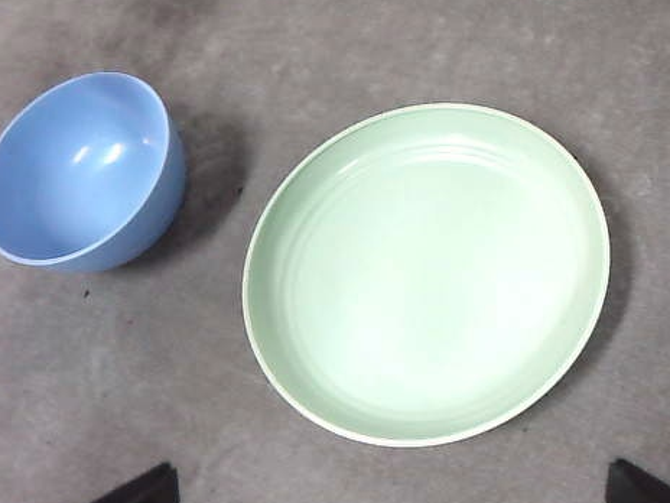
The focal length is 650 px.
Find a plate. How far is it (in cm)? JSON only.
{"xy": [425, 271], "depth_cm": 36.9}
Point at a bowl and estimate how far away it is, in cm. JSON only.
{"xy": [80, 171], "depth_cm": 45.3}
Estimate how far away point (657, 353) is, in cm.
32.6
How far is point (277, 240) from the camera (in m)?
0.386
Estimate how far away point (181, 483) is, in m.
0.367
